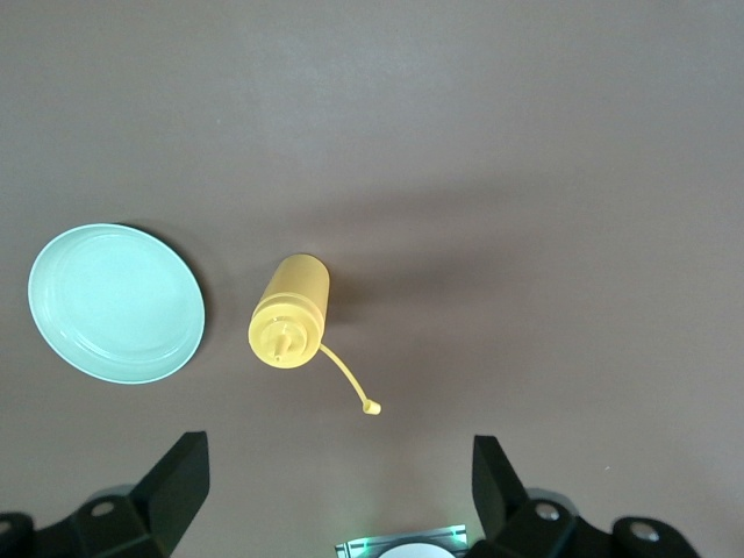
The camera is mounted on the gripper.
The mint-green plate measures 20 cm across.
From the viewpoint of this photo, the mint-green plate is 53 cm away.
